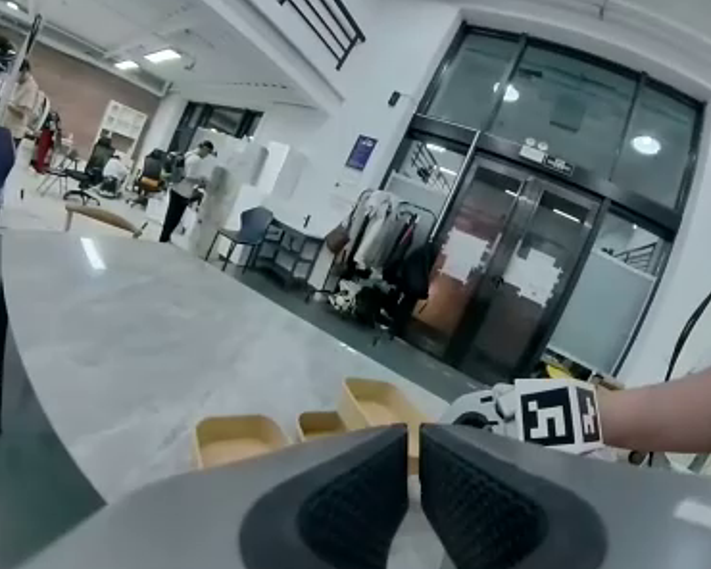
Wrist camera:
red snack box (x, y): No red snack box in view.
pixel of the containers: (375, 402)
